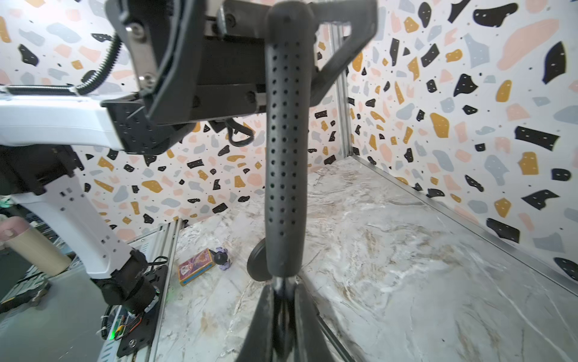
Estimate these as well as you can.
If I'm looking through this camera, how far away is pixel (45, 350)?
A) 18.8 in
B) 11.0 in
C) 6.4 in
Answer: A) 18.8 in
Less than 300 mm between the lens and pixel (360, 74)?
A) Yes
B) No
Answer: B) No
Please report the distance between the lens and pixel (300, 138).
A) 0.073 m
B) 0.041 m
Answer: A) 0.073 m
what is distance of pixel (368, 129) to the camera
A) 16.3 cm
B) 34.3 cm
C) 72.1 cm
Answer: C) 72.1 cm
